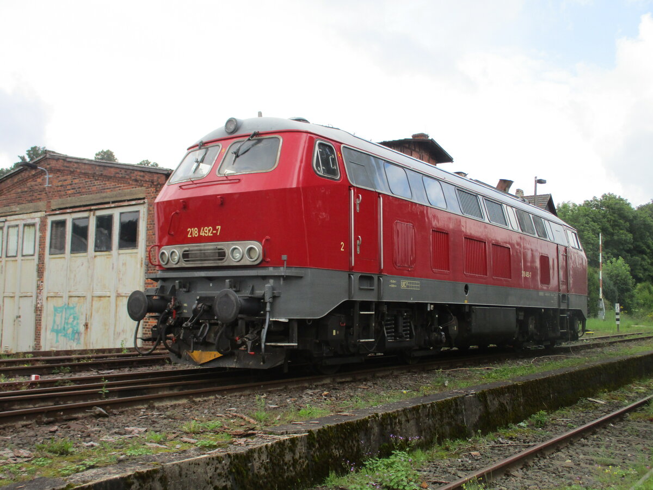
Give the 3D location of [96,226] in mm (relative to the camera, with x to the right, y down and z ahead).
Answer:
(-6366, -505, 16031)

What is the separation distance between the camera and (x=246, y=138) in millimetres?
8094

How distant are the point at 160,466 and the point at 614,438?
555 cm

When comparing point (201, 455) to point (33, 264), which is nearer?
point (201, 455)

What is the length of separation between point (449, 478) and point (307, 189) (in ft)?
13.0

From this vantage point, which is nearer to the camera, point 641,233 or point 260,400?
point 260,400

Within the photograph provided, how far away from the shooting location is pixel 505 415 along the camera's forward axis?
6711 millimetres

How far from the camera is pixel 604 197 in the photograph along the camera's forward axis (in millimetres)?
72688

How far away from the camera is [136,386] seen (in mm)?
6930

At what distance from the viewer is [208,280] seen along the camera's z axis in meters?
7.62

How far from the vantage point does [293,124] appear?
7949mm

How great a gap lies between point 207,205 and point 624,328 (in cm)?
2932

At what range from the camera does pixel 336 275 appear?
25.2 ft

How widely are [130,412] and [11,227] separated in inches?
594

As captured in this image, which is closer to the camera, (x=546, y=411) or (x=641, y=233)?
(x=546, y=411)

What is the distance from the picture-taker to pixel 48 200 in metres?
17.4

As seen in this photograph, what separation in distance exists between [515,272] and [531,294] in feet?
3.91

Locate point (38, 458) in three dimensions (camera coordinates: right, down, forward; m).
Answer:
(-2.05, 1.52, 4.12)

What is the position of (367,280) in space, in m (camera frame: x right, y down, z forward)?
(0.59, 0.50, 8.27)

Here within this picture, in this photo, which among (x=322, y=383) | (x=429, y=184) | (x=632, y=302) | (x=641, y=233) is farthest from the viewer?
(x=641, y=233)

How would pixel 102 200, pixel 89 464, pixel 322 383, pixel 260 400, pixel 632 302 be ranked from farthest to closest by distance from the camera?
1. pixel 632 302
2. pixel 102 200
3. pixel 322 383
4. pixel 260 400
5. pixel 89 464

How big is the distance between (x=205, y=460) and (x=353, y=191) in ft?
16.5

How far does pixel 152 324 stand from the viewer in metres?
14.3
